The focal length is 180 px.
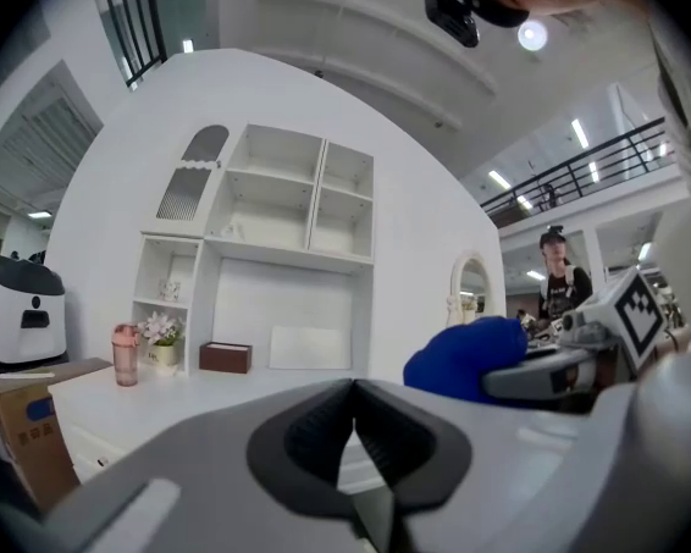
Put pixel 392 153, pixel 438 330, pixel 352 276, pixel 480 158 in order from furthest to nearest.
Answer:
pixel 480 158, pixel 392 153, pixel 438 330, pixel 352 276

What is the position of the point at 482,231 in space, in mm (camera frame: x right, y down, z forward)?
(1377, -472, 1578)

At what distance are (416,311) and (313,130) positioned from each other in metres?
1.441

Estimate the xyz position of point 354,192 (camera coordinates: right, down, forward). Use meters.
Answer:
(0.057, -0.539, 1.122)

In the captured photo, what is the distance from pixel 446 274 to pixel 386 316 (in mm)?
618

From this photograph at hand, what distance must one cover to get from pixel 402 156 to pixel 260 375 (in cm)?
175.5

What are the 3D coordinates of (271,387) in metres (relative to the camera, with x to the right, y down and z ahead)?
(-0.265, 0.393, 0.565)

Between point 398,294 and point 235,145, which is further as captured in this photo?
point 398,294

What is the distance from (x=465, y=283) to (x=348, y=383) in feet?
5.145

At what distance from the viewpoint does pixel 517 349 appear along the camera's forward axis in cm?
12.1

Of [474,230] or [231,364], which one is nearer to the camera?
[231,364]

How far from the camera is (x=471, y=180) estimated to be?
16.339 ft

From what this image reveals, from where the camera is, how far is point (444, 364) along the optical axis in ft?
0.466

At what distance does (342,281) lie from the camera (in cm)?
99.4

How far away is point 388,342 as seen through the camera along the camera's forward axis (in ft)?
3.327

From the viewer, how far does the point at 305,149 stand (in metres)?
0.905

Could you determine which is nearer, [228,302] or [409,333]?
[228,302]

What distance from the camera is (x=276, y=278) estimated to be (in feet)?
2.906

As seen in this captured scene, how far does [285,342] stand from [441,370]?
0.813 metres

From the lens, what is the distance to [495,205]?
3.776 metres

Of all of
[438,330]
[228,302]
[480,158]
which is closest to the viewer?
[228,302]

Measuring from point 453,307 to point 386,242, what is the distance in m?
0.693

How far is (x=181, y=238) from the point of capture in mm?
560
